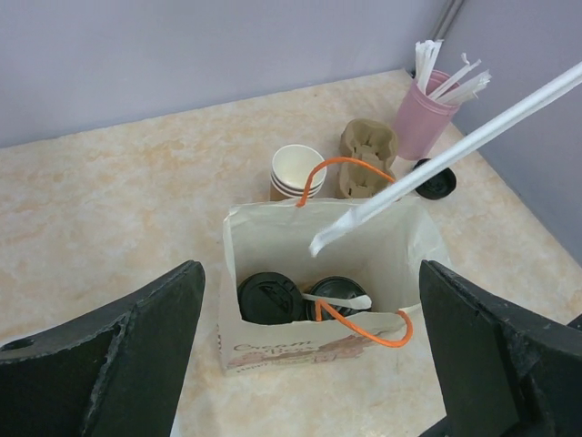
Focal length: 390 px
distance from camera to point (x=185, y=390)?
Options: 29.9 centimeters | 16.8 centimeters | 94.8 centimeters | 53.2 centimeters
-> 53.2 centimeters
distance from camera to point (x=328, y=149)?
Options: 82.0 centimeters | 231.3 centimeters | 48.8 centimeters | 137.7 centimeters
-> 82.0 centimeters
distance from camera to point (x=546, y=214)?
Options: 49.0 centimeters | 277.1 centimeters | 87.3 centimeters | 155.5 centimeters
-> 87.3 centimeters
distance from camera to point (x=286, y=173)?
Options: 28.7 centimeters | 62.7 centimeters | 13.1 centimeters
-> 62.7 centimeters
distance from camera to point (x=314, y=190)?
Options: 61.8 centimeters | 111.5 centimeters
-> 61.8 centimeters
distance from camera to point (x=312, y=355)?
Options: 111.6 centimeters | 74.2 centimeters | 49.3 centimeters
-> 49.3 centimeters
